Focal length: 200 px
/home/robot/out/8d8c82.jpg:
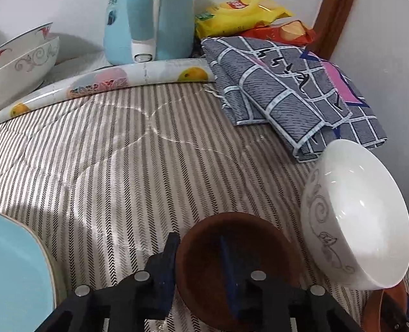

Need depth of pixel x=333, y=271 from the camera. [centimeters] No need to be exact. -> ~9 centimeters
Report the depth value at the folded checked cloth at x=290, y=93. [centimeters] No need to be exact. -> ~16 centimeters
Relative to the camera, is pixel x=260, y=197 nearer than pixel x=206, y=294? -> no
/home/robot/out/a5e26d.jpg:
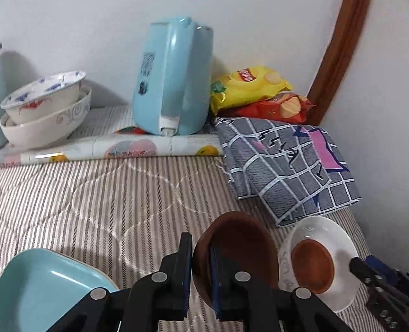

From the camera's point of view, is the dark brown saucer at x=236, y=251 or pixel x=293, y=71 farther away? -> pixel x=293, y=71
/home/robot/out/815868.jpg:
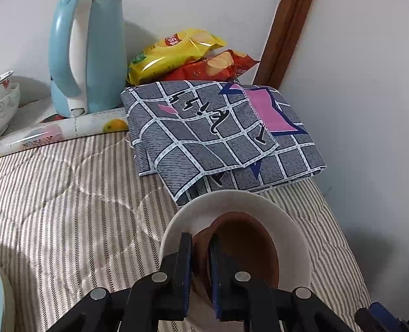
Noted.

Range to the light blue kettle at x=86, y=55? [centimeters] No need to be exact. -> ~21 centimeters
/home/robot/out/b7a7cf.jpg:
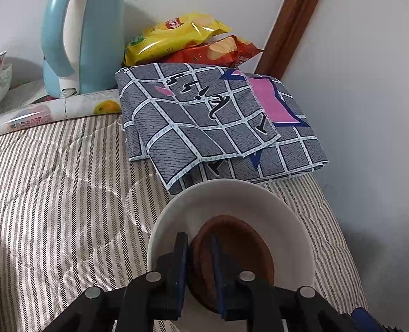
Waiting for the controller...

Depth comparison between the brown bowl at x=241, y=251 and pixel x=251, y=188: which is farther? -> pixel x=251, y=188
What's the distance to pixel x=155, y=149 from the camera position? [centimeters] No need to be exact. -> ~17 centimeters
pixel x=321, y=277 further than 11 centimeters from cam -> yes
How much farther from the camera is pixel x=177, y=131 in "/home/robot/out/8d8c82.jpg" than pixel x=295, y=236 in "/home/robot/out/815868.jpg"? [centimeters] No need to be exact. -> 4 centimeters
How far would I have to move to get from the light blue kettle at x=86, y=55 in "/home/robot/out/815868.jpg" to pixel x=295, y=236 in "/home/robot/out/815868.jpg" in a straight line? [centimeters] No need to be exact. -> ~34 centimeters
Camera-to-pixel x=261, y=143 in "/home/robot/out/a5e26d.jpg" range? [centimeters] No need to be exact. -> ~31 centimeters
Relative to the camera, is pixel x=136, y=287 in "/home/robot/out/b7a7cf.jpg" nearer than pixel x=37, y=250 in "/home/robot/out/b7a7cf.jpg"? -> yes
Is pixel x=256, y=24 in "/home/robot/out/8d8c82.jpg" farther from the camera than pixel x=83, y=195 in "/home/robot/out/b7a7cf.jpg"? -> yes
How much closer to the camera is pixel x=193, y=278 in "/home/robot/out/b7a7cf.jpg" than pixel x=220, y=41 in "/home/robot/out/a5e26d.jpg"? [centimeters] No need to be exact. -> 29 centimeters
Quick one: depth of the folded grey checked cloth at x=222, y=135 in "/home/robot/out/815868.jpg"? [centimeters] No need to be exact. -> ~26 centimeters
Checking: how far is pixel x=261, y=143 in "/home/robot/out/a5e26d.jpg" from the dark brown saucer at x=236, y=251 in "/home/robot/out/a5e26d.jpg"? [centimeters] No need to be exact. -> ~21 centimeters
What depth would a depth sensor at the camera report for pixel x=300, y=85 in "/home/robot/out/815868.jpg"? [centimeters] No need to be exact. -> ~42 centimeters
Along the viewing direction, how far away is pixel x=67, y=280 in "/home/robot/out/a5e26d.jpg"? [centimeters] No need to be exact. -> ~14 centimeters
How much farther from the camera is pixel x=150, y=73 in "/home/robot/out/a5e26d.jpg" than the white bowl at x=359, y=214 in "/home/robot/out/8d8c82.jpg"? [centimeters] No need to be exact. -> 14 centimeters
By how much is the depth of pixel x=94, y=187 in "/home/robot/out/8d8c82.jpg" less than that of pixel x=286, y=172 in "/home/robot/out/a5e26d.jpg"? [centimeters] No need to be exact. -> 15 centimeters
